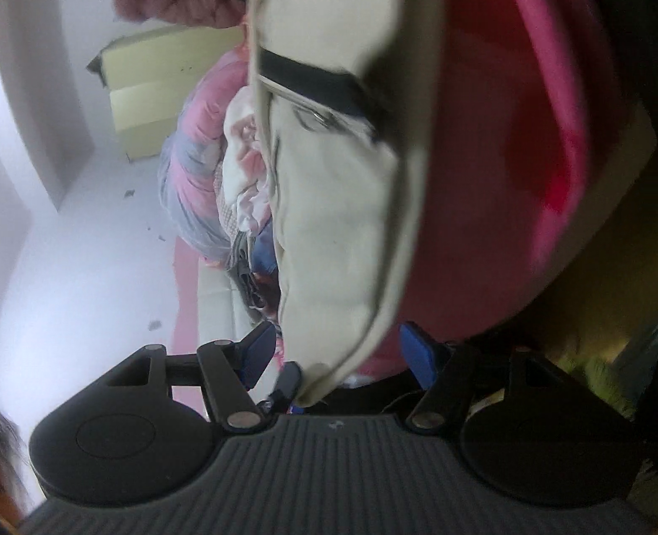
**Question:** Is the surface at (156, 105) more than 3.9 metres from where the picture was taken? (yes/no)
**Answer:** no

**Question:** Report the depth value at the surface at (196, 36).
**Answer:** 1.60 metres

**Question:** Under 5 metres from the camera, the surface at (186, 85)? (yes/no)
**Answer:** yes

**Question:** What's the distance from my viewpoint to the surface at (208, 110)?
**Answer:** 0.79 metres

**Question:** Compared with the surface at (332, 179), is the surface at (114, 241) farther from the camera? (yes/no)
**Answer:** yes

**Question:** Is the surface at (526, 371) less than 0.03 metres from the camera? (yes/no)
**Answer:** no

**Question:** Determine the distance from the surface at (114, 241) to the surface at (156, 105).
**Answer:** 1.10 metres

